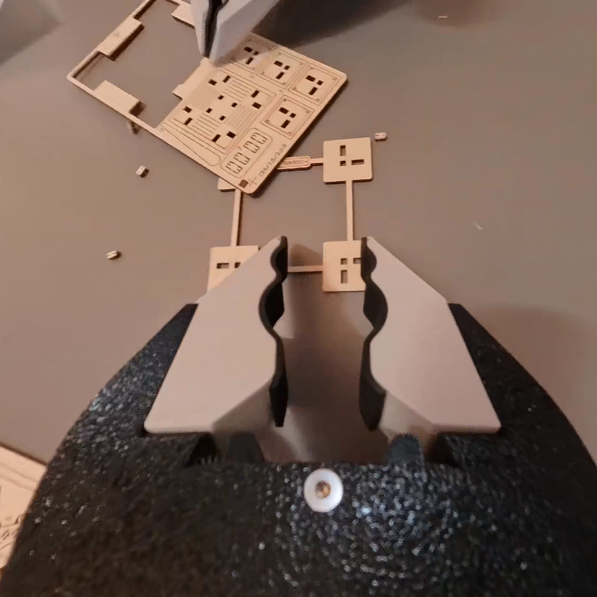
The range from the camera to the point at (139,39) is 8.4 in.
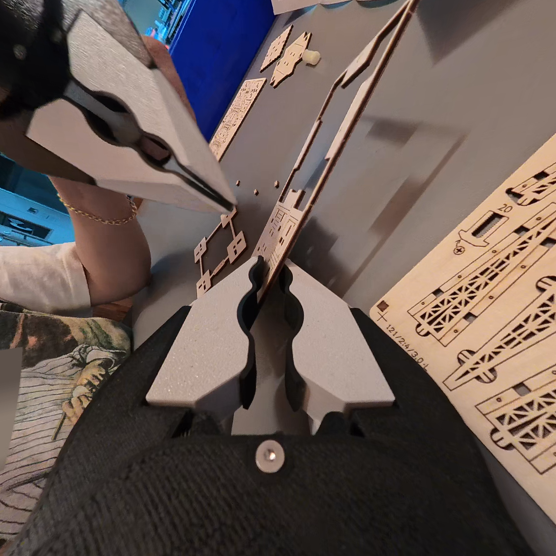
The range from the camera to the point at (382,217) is 5.5 in.
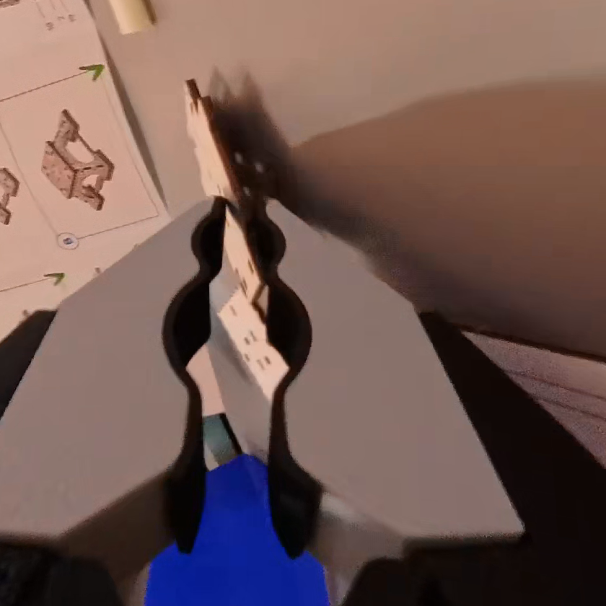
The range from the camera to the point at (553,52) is 2.9 in.
